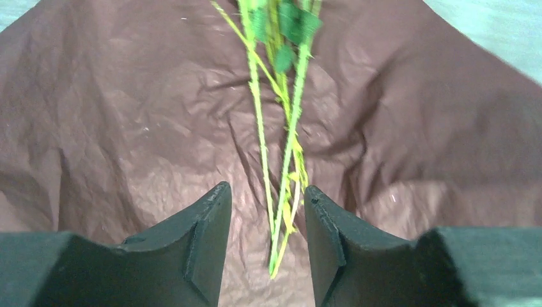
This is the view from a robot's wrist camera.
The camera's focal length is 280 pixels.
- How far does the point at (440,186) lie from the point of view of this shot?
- 243 millimeters.
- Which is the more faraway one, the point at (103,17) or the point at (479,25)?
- The point at (479,25).
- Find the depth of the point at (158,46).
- 255 millimeters.
